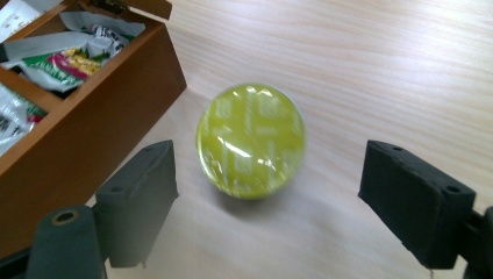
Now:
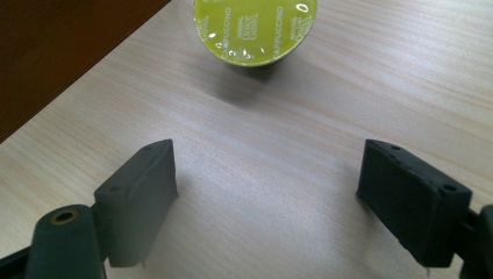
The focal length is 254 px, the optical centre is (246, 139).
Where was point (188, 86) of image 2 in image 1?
[197, 196]
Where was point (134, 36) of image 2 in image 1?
[146, 139]
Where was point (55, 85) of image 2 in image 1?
[77, 201]
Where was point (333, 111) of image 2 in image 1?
[332, 223]
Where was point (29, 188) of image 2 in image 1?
out of view
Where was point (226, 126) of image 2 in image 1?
[232, 241]
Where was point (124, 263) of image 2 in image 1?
on the gripper
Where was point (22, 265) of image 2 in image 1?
on the gripper
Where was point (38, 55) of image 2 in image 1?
[64, 186]
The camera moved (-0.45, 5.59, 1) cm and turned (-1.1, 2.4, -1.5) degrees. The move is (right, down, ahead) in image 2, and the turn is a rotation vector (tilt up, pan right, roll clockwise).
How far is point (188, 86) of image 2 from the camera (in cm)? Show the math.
Match in image 1: (197, 196)
Lens distortion: small
Corrected for the turn = (197, 196) rotated by (1.1, -2.4, 1.5) degrees = (185, 190)
Disparity in y = 190 - 86 = 104 px
Pixels from centre = 190 - 139 = 51 px
Depth = (focal length · move down - pixels from centre · move ahead) / disparity = (254 · 5.59 - 51 · 1) / 104 = (1419.86 - 51) / 104 = 1368.86 / 104 = 13.2 cm
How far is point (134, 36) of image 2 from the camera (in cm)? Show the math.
Match in image 1: (146, 139)
Lens distortion: small
Corrected for the turn = (146, 139) rotated by (1.1, -2.4, 1.5) degrees = (134, 131)
Disparity in y = 131 - 36 = 95 px
Pixels from centre = 131 - 139 = -8 px
Depth = (focal length · move down - pixels from centre · move ahead) / disparity = (254 · 5.59 - (-8) · 1) / 95 = (1419.86 - (-8)) / 95 = 1427.86 / 95 = 15.0 cm
